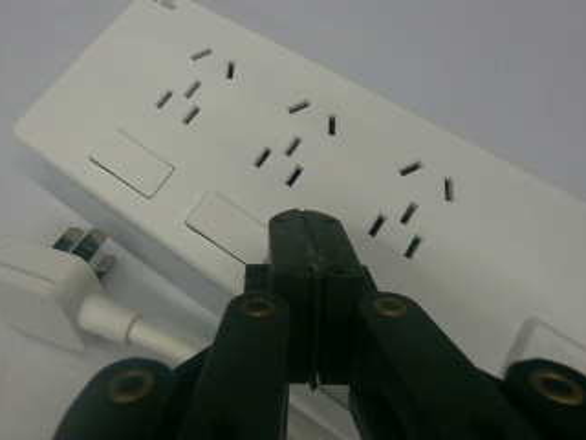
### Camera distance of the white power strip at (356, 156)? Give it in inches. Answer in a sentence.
The distance from the camera to the white power strip at (356, 156) is 5.3 inches.

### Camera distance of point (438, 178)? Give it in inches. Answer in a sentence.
The distance from the camera to point (438, 178) is 5.2 inches.

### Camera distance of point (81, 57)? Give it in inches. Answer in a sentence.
The distance from the camera to point (81, 57) is 5.9 inches.

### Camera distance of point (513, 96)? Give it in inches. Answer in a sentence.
The distance from the camera to point (513, 96) is 6.8 inches.

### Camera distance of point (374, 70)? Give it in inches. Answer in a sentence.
The distance from the camera to point (374, 70) is 6.9 inches.

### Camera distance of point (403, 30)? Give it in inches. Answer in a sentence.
The distance from the camera to point (403, 30) is 7.2 inches.

